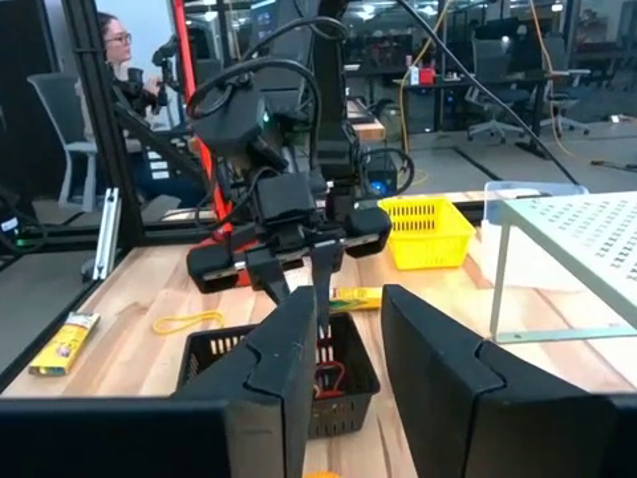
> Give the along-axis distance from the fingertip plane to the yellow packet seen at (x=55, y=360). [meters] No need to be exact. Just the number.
0.27
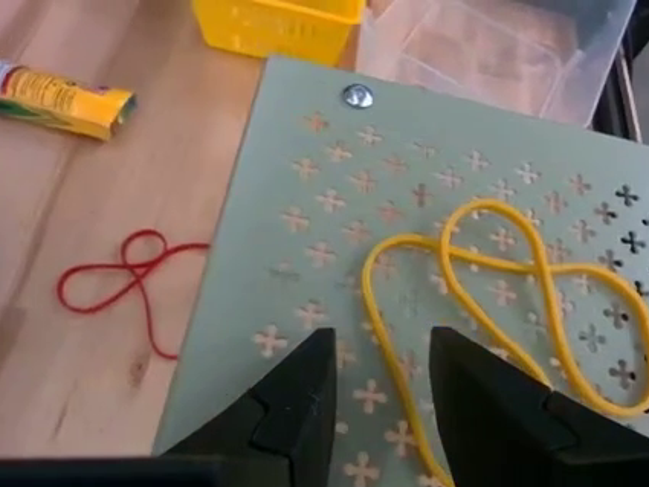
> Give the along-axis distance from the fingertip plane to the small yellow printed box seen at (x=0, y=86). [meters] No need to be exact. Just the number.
0.20
